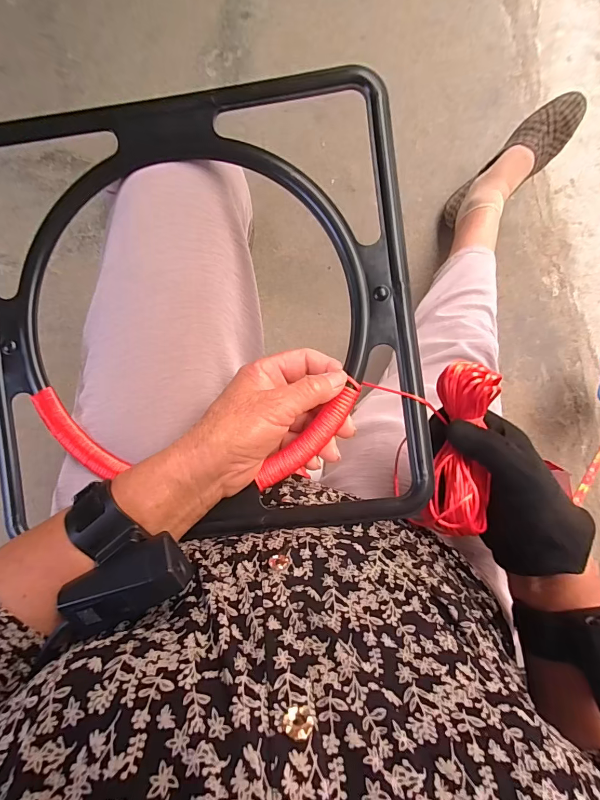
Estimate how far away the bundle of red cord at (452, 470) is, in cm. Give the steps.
Endpoints: (471, 362), (452, 536)
True size ≈ 12.9 cm
Size in the image = √((471 − 452)² + (536 − 362)²) = 175 px
Focal length ≈ 390 px
Distance from the camera = focal length × true size / size in the image = 390 × 12.9 / 175 = 28.7 cm
